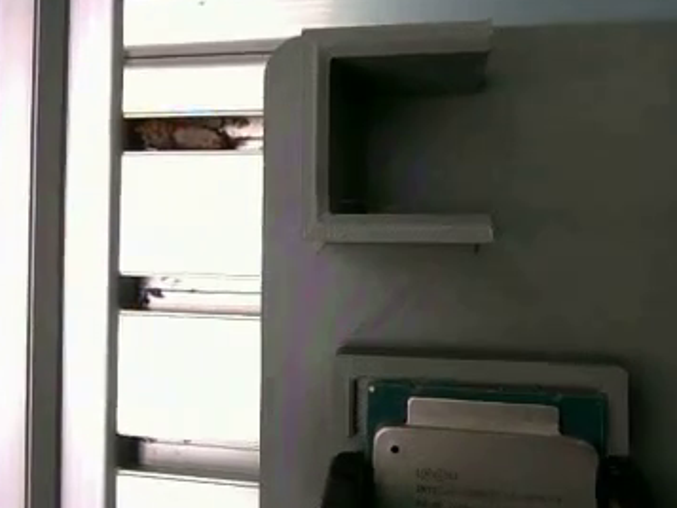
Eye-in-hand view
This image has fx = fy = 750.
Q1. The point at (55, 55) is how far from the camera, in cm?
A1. About 18.5cm

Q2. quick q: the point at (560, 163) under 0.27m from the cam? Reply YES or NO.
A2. YES

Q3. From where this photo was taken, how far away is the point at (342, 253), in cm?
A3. About 17.2cm

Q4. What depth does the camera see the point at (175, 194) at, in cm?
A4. About 18.2cm

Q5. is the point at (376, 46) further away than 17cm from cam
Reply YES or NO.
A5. NO

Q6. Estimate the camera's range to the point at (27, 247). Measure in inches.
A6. About 7.2in

